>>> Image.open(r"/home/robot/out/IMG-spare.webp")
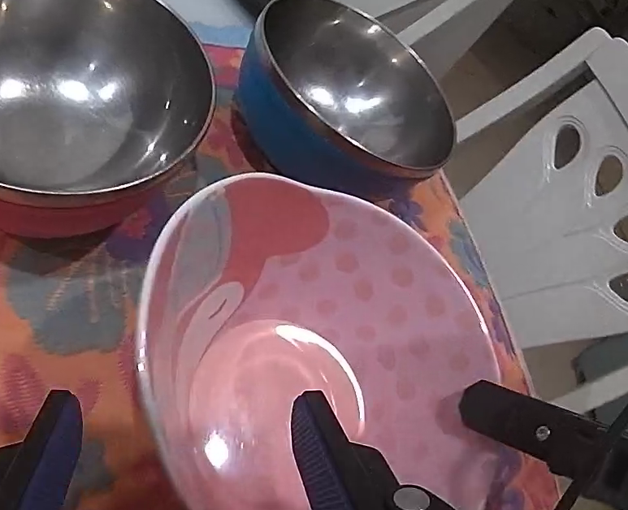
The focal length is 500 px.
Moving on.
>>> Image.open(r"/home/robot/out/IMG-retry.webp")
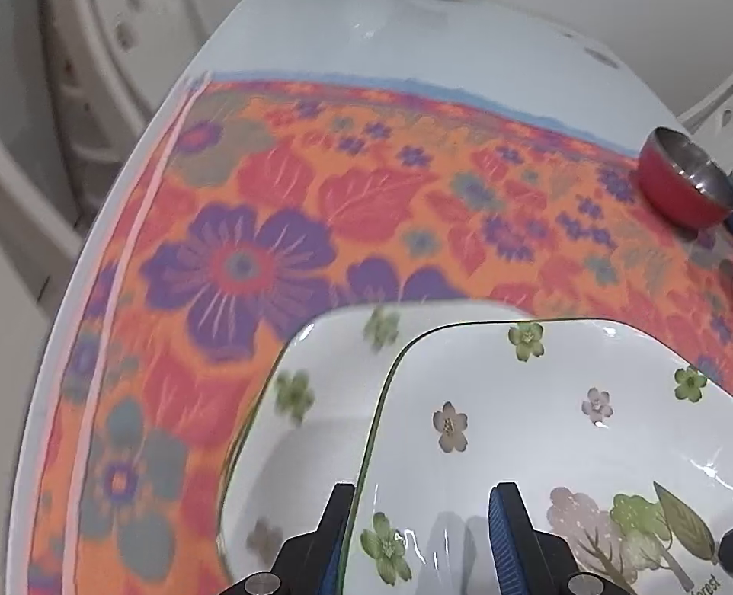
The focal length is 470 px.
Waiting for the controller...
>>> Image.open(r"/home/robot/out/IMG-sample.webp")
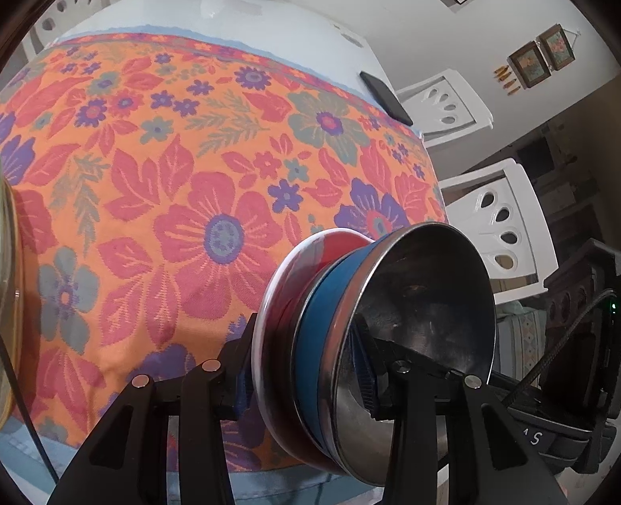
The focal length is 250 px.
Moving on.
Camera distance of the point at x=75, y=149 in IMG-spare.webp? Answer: 19 cm
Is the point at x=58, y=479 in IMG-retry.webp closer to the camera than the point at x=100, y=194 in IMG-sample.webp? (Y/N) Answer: N
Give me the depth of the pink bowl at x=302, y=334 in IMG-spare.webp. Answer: 22 cm
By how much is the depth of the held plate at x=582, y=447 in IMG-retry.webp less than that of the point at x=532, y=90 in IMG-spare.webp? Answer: 39 cm
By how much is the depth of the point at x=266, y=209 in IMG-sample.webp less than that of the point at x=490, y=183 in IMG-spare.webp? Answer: 38 cm
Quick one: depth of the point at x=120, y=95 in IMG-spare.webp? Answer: 19 cm
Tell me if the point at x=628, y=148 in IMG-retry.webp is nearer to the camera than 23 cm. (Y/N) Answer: N
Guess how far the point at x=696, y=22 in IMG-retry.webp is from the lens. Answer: 83 cm
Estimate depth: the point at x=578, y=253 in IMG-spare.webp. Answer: 51 cm
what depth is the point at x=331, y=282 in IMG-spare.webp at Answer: 21 cm
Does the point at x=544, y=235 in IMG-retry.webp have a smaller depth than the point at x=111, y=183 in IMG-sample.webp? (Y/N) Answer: N
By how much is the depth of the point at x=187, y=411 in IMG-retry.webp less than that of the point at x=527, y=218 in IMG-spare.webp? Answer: 34 cm
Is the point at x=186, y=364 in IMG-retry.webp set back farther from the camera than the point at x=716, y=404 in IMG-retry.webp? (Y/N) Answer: Y
